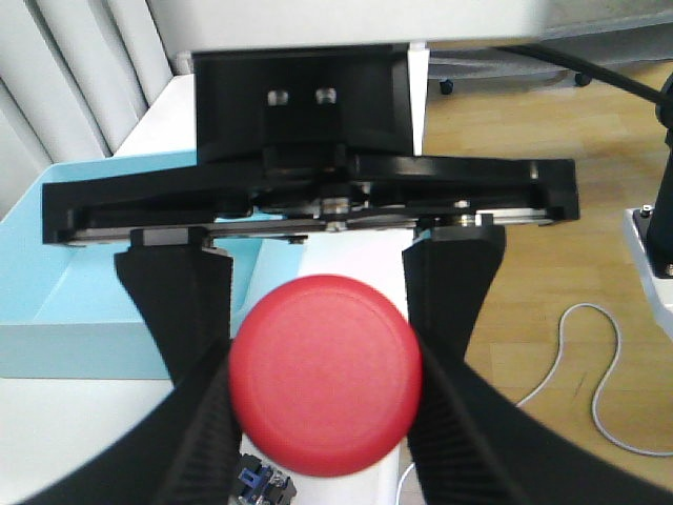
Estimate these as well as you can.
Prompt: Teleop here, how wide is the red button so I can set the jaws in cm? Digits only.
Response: 3.7

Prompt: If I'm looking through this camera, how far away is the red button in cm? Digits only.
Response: 10.1

